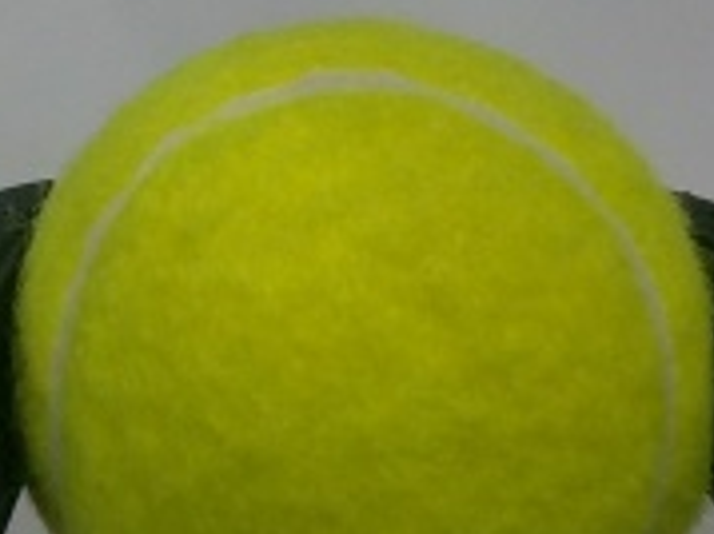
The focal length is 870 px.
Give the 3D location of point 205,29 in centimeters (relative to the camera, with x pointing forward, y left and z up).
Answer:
(21.0, 3.8, 5.9)

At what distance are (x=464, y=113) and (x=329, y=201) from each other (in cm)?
1.3

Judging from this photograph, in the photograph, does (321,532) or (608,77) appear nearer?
(321,532)

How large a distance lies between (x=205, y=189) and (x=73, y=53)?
159mm

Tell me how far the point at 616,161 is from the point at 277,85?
0.028 metres

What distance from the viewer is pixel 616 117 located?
0.216 m

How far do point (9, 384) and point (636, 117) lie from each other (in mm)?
180

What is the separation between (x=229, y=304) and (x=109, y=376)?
0.011m

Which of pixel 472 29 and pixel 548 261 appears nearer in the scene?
pixel 548 261

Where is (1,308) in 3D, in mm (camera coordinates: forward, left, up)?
(73, 31, -4)

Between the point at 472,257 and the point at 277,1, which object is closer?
the point at 472,257

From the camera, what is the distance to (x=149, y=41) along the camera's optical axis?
20.7 centimetres

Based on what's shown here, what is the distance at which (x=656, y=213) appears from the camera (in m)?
0.072

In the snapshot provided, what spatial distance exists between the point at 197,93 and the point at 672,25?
0.191 meters

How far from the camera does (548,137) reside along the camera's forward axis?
68mm

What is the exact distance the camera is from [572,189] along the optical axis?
66mm

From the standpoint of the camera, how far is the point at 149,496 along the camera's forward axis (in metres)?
0.062

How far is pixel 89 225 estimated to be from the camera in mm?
67

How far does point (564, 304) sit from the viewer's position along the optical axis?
2.49 inches

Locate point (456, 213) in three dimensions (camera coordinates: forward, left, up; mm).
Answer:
(62, -7, 4)

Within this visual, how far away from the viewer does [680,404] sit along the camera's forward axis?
6.9cm
